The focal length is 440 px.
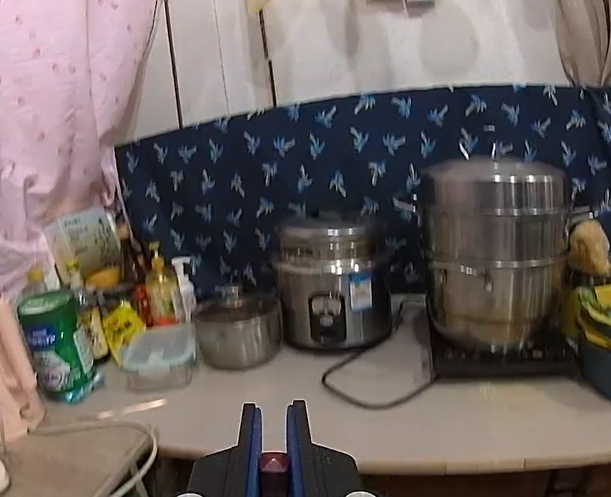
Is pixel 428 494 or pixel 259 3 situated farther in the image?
pixel 259 3

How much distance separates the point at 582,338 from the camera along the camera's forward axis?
2.147 ft

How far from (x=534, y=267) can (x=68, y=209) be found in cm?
107.9

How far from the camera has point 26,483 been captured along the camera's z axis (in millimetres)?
480

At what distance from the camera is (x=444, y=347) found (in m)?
0.773

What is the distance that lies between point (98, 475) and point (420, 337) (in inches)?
27.32

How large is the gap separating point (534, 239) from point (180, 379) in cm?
68.6

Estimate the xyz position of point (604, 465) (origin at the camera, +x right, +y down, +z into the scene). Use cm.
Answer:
(55.7, 36.6, 59.7)

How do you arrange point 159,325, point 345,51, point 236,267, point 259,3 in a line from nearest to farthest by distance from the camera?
point 259,3 < point 159,325 < point 345,51 < point 236,267

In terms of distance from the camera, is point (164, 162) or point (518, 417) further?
point (164, 162)

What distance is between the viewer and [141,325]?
0.983 meters

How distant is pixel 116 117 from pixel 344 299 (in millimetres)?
813

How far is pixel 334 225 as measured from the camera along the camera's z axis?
0.858 m

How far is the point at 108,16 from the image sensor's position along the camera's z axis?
3.273 feet

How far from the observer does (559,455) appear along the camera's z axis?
0.500m

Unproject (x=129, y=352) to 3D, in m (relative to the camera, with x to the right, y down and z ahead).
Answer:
(-0.357, 0.205, 0.832)

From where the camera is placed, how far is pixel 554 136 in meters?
0.939

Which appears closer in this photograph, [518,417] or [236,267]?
[518,417]

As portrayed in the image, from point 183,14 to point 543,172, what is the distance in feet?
3.468

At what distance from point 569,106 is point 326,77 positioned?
0.632 m

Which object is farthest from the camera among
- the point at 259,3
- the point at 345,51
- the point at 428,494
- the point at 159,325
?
the point at 345,51

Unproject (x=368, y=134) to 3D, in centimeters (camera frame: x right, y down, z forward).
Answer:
(15.1, -27.3, 103.0)

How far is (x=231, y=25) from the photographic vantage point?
3.734 feet
